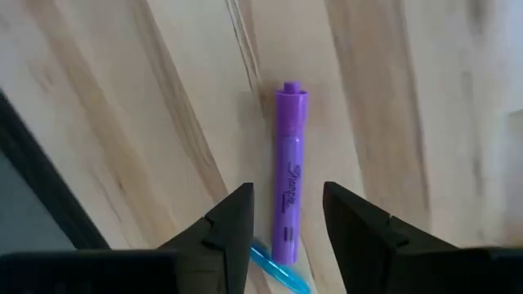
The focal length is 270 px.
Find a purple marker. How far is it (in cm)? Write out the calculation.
Pixel: (289, 176)
Edge pixels: (275, 173), (302, 174)
Apparent span = √((302 − 275)² + (174 − 173)²) = 27 px
Physical span ≈ 1.7 cm
Distance = focal length × physical span ÷ apparent span = 270 × 1.7 ÷ 27 = 17.0 cm
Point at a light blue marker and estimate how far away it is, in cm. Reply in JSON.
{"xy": [278, 269], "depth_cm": 19.0}
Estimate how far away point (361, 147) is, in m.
0.17
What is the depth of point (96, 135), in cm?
15.5
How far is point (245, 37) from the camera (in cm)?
14.3
